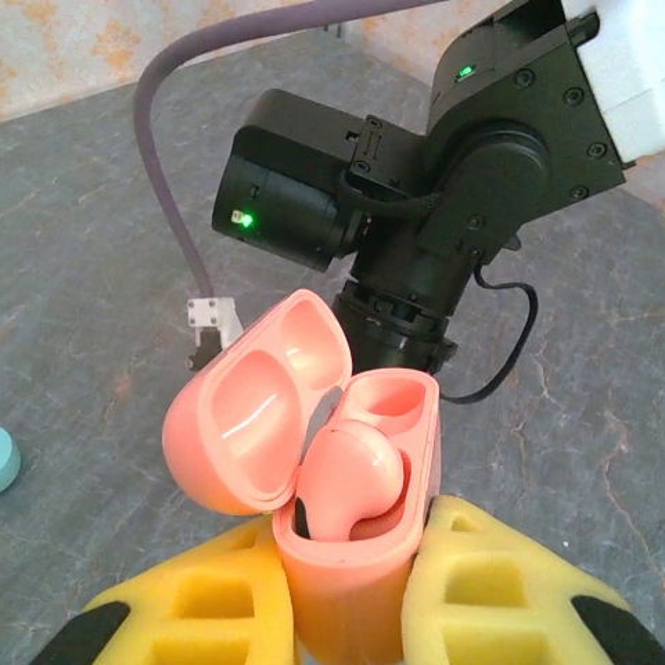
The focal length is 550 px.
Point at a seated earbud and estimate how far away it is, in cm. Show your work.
Pixel: (352, 467)
Edge pixels: (350, 420), (350, 529)
Apparent size = 529 − 420 = 109 px
True size ≈ 1.5 cm
Depth = focal length × true size / apparent size = 550 × 1.5 / 109 = 7.6 cm
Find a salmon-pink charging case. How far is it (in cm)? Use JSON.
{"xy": [234, 428], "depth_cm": 7.8}
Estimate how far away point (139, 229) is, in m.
0.47
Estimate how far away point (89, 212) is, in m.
0.47
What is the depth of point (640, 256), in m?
0.55
